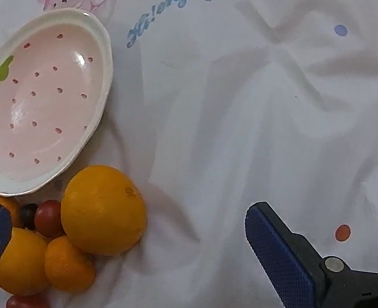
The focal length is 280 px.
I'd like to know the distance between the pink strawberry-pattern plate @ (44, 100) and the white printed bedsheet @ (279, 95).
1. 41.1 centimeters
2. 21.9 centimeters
2
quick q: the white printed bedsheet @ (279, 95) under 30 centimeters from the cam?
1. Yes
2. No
1
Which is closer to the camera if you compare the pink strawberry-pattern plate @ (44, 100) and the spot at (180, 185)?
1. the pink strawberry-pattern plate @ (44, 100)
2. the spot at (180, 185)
2
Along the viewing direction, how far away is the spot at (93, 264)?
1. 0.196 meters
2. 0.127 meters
1
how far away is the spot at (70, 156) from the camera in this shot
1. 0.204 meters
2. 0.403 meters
1
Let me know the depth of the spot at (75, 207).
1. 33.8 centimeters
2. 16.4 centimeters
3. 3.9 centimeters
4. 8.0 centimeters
2
